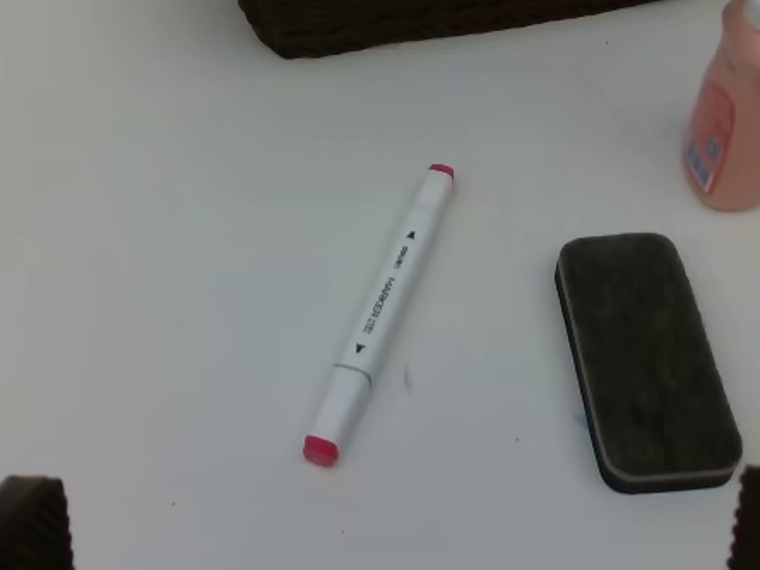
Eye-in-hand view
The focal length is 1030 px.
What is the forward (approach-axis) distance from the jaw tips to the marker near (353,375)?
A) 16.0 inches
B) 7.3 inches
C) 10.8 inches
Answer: C
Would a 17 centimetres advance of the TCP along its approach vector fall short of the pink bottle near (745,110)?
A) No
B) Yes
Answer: B
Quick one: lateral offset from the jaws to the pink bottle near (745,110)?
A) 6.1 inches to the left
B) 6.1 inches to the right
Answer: B
